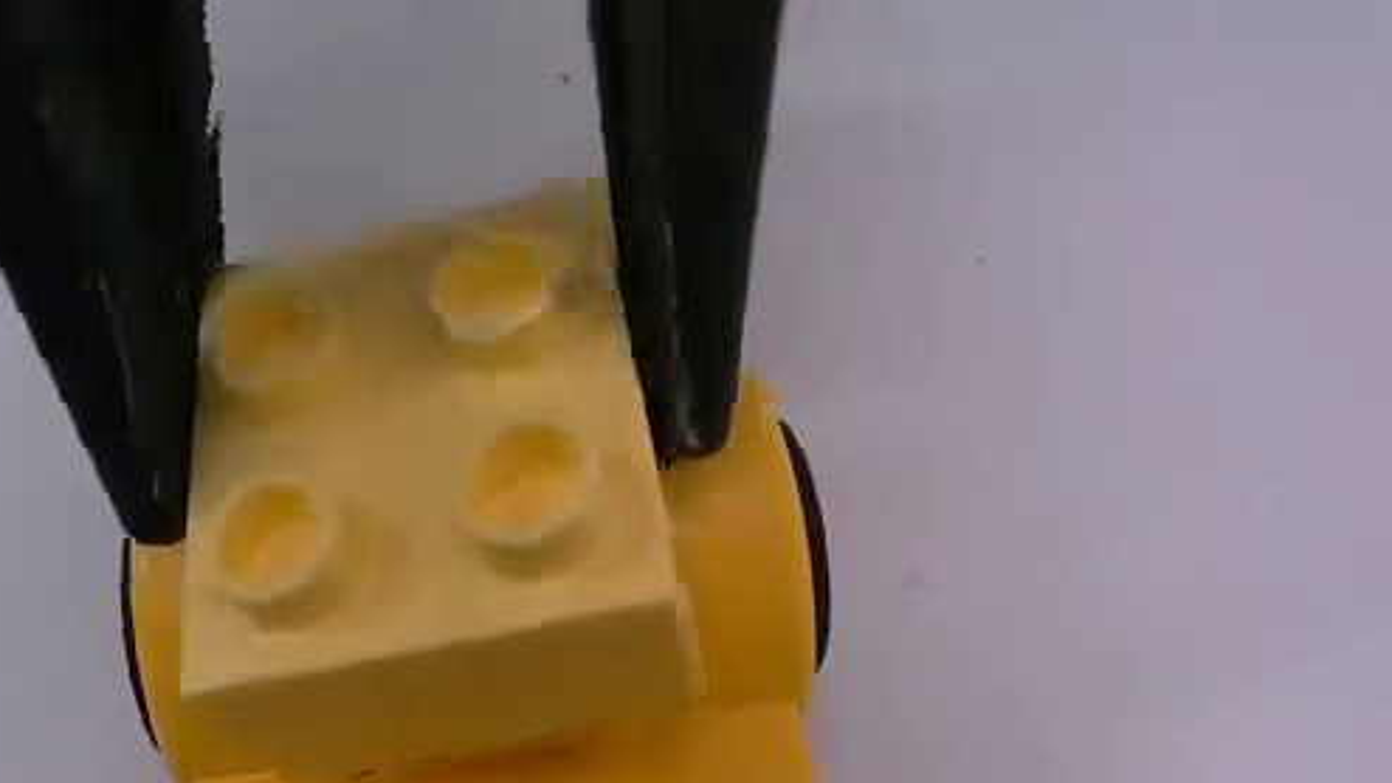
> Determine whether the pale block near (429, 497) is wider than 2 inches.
No
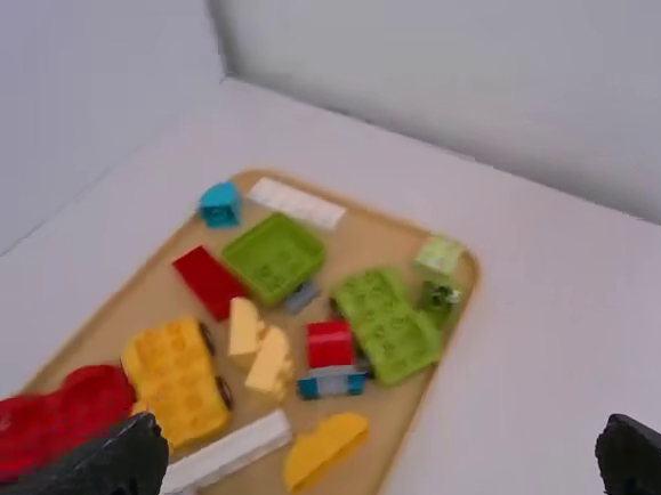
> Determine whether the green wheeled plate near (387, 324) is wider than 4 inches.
No
